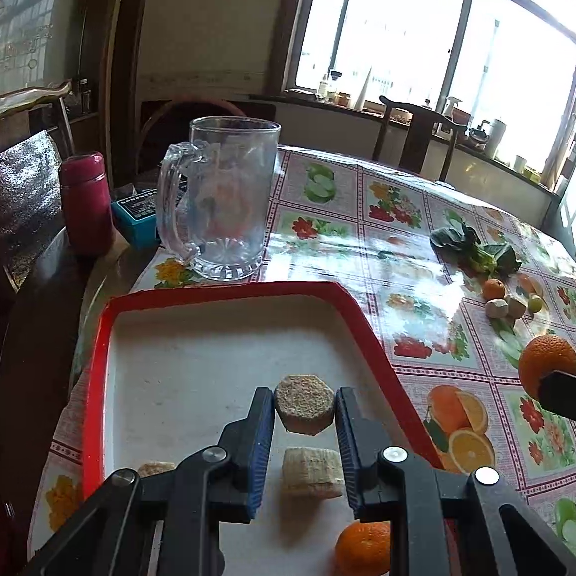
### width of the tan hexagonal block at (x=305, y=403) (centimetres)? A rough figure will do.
Best guess: 2 cm.

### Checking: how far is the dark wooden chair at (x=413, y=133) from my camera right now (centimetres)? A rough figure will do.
I'd say 123 cm.

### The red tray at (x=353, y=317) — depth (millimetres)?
About 257 mm.

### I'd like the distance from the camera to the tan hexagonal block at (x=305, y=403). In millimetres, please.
Approximately 113 mm.

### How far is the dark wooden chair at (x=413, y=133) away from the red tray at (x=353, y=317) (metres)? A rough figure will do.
About 1.42 m apart.

